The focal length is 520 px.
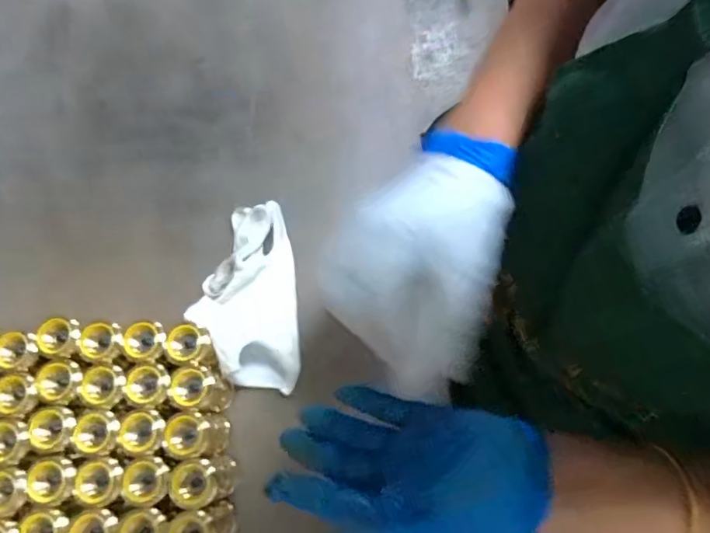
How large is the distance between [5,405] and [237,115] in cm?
30.3

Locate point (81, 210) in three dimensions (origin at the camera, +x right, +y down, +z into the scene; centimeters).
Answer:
(-24.6, -5.1, 46.8)

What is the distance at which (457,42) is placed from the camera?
113.4cm

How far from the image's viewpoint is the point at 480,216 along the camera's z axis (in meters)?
0.285

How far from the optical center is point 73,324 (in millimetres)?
389

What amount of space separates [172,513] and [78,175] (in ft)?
1.019

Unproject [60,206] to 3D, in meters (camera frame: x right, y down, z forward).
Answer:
(-0.265, -0.054, 0.468)

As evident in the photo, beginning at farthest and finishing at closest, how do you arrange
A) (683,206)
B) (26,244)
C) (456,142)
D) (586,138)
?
(26,244)
(456,142)
(586,138)
(683,206)

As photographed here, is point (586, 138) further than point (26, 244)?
No

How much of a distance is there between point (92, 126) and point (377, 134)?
10.80 inches

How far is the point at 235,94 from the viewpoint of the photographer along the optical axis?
1.623ft

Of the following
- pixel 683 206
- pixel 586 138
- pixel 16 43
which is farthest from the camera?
pixel 16 43

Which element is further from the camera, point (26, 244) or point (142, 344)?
point (26, 244)

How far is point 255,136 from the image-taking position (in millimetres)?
478

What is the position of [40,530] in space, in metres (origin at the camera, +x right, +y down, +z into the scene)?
(-0.208, 0.174, 0.342)

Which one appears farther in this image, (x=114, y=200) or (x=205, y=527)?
(x=114, y=200)

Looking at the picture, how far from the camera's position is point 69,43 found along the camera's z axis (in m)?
0.523

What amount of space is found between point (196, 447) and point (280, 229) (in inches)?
7.29

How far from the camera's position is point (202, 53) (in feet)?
1.680

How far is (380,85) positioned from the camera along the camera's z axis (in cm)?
49.5

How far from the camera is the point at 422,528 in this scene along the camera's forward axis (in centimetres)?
27.1

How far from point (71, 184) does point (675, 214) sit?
471mm

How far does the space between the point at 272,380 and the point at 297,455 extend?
0.115 metres
